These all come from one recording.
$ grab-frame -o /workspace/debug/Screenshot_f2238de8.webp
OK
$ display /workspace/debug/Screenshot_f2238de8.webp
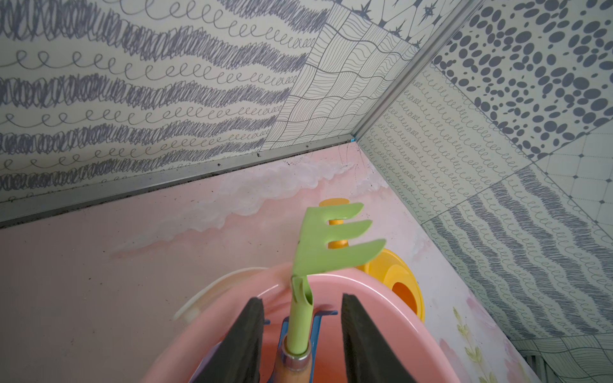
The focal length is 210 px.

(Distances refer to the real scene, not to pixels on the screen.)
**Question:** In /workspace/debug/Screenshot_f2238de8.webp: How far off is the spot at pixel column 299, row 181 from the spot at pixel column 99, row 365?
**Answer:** 351 mm

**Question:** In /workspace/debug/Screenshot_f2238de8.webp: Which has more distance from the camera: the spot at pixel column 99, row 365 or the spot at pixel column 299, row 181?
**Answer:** The spot at pixel column 299, row 181

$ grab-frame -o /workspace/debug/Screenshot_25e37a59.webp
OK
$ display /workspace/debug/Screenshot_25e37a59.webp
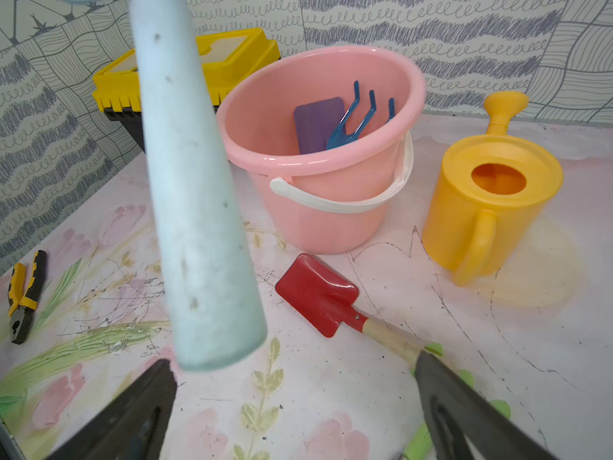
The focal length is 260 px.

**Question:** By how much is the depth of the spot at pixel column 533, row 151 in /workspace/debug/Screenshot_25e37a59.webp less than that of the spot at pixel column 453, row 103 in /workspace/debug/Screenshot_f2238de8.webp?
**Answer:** 292 mm

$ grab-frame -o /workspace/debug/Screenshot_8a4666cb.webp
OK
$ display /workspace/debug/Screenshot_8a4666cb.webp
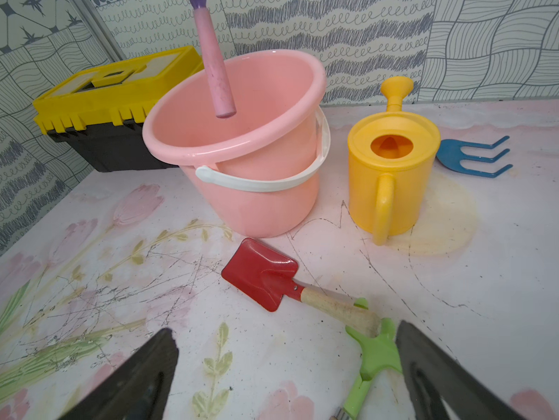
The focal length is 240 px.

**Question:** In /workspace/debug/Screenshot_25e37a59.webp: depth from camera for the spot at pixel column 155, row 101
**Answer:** 67 mm

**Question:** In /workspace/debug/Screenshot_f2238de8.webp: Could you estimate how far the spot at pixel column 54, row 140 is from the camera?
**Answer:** 209 mm

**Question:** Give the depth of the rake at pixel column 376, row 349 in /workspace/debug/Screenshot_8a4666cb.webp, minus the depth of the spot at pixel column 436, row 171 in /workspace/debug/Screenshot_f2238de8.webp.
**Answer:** -365 mm

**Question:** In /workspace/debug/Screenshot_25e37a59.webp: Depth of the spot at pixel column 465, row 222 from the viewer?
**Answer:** 261 mm

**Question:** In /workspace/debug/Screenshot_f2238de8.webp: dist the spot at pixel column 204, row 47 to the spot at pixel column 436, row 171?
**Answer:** 623 mm

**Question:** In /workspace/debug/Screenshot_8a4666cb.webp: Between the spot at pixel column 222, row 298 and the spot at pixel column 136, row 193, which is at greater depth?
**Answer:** The spot at pixel column 136, row 193

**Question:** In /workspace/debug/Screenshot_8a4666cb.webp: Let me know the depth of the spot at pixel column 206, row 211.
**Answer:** 432 mm

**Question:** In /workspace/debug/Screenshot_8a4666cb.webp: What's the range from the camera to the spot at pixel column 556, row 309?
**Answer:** 228 mm

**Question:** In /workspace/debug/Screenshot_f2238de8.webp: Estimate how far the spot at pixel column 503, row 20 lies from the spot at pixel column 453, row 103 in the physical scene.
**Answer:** 166 mm

